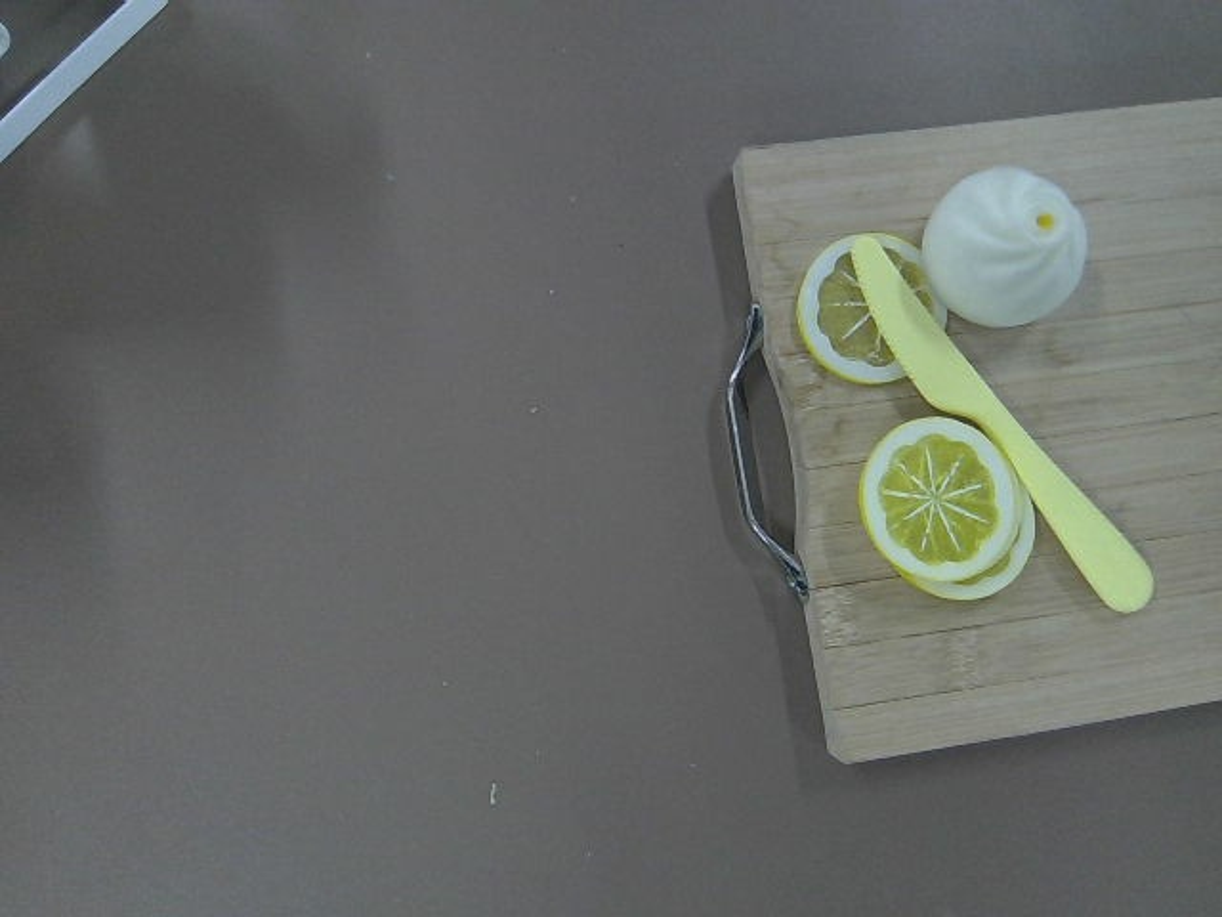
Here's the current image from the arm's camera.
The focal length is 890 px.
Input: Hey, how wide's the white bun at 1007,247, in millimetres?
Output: 57mm
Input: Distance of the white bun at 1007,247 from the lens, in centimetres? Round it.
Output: 31cm
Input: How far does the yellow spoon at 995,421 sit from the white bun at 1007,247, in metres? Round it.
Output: 0.06m
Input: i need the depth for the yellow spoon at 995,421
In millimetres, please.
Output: 333mm
